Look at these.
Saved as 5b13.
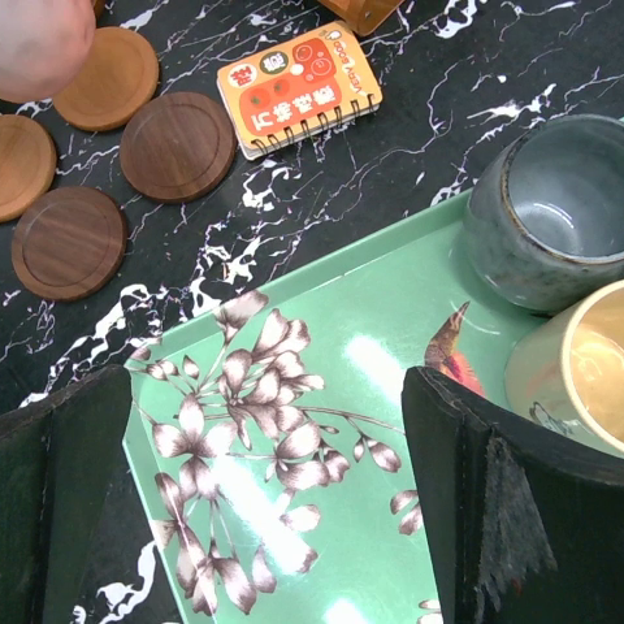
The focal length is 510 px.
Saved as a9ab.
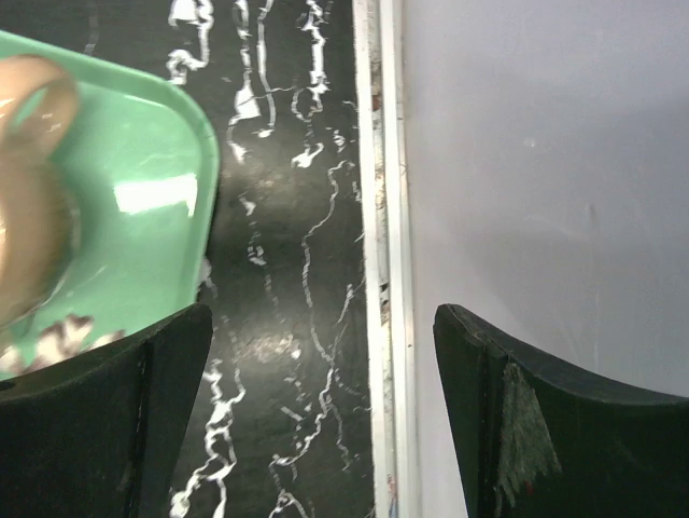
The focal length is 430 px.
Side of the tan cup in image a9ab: left.
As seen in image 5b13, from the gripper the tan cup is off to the right.
